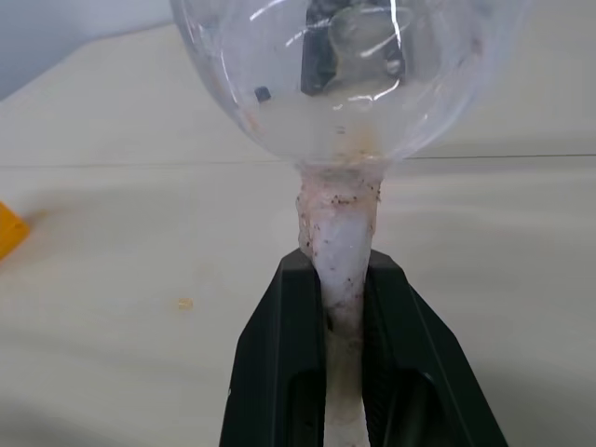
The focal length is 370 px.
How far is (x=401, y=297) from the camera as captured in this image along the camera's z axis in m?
0.069

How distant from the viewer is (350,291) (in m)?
0.073

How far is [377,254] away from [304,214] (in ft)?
0.063

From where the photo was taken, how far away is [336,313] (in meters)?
0.073

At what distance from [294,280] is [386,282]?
1.8 centimetres

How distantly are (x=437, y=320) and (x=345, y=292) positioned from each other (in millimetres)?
17

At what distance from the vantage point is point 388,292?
71mm

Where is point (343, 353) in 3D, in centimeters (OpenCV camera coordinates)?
(1.0, 2.6, 7.4)

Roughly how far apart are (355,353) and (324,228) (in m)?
0.026

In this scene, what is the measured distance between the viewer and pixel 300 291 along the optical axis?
7.0 centimetres

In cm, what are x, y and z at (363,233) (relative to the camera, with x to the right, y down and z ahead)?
(1.4, 0.2, 7.2)

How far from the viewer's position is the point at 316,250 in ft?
0.243

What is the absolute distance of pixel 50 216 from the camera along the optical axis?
292 millimetres

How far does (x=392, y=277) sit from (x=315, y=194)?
0.023 m

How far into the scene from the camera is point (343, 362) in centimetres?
7.4

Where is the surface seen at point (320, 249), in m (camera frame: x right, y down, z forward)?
(0.005, 0.005, 0.073)

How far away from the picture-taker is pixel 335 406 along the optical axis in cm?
7.7

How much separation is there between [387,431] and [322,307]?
2.4 centimetres
